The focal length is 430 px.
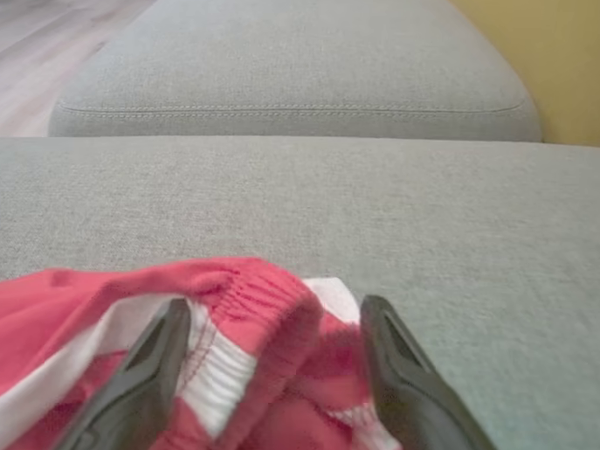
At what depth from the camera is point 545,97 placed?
1.747ft

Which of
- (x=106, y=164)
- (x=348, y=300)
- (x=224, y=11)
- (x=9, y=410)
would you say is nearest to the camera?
(x=9, y=410)

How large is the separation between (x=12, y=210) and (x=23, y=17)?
2.624m

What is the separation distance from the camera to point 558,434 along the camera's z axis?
13.2 cm

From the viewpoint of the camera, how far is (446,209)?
23.2 centimetres

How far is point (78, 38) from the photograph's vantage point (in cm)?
191.8

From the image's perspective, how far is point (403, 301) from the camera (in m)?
0.174

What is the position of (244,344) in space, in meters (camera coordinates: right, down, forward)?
(-0.013, 0.027, 0.096)

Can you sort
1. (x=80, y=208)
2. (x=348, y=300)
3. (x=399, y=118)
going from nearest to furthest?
(x=348, y=300)
(x=80, y=208)
(x=399, y=118)

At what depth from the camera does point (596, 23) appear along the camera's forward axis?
458 millimetres

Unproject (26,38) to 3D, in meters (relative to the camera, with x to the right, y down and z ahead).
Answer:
(-1.239, -0.849, 1.952)

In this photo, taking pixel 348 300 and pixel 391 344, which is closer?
pixel 391 344

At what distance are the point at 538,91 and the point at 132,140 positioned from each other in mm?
477

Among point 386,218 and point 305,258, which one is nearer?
point 305,258

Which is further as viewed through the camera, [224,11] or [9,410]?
[224,11]

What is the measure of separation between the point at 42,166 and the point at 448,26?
21.25 inches

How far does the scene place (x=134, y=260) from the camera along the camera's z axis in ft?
0.609

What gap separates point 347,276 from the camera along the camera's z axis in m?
0.183

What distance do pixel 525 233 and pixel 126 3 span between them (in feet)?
8.948

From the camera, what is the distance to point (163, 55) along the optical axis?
1.687 feet

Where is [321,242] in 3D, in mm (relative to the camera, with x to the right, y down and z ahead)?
(10, 8, 203)

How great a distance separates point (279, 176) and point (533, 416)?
6.74 inches

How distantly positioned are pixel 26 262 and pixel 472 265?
199 millimetres
